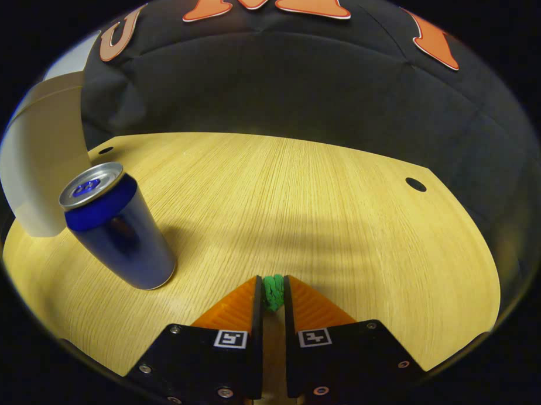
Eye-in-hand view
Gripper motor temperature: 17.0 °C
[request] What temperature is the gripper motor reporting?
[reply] The gripper motor is reporting 17.0 °C.
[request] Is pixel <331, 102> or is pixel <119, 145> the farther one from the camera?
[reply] pixel <119, 145>
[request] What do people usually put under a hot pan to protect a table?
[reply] A trivet
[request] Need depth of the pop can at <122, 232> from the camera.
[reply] 0.090 m
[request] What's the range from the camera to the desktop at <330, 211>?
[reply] 0.228 m
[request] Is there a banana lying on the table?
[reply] No, there isn't.
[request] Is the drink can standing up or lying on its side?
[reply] Standing upright
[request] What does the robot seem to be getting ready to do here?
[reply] Possibly pick up the can
